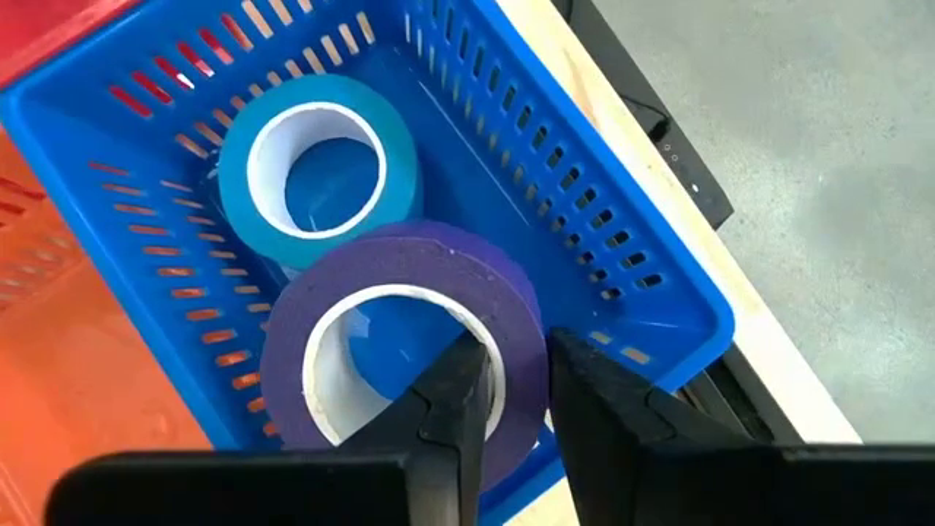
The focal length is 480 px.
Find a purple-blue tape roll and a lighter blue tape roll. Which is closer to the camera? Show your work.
Purple-blue tape roll: at (420, 256), depth ~ 9.4 cm
Lighter blue tape roll: at (319, 108), depth ~ 14.6 cm
Compare the depths: 9.4 < 14.6
Closer to the camera: purple-blue tape roll
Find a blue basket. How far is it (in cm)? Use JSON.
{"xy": [119, 114], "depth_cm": 13.1}
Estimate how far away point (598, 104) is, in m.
0.173
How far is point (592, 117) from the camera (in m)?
0.173
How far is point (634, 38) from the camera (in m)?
1.043
